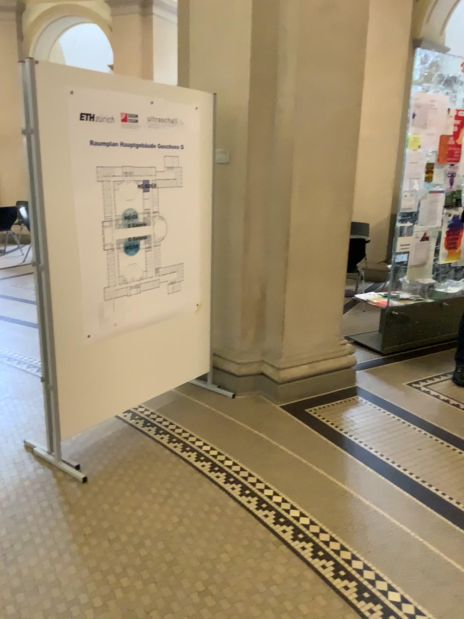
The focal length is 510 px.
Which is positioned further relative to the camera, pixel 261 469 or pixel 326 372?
pixel 326 372

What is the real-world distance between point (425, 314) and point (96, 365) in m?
2.99

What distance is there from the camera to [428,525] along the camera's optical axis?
2.28 metres

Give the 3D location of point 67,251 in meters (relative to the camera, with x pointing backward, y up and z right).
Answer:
(-2.47, 0.27, -0.79)

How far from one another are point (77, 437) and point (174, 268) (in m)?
1.11

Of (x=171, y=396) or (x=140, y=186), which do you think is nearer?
(x=140, y=186)

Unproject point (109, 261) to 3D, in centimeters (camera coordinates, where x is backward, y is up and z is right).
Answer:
(-268, 24, -65)

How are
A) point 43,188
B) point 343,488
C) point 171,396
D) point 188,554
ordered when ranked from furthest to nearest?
point 171,396
point 343,488
point 43,188
point 188,554

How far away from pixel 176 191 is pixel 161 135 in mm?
324

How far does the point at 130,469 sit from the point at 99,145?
64.3 inches

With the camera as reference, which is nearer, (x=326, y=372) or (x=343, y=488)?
(x=343, y=488)

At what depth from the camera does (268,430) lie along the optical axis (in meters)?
3.09

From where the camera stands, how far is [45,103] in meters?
2.23

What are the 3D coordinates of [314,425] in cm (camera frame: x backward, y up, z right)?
(-316, -72, 50)

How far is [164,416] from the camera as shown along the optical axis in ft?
10.6

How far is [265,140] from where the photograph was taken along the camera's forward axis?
3209 millimetres

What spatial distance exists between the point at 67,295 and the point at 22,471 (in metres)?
0.94

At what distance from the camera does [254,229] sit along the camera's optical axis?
335 cm

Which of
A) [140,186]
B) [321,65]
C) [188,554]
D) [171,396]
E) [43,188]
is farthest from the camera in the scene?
[171,396]

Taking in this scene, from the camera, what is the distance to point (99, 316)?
2.70 m

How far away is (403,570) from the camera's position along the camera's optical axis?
2020 mm

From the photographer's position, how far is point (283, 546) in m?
2.14

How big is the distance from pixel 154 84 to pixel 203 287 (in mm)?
1266
